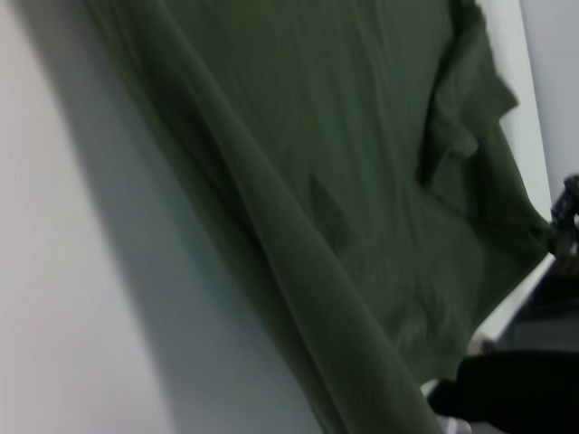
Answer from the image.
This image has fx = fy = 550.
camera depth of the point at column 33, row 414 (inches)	8
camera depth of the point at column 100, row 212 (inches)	10
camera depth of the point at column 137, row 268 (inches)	10
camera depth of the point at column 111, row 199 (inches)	10
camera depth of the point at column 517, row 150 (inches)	28
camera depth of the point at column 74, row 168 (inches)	9
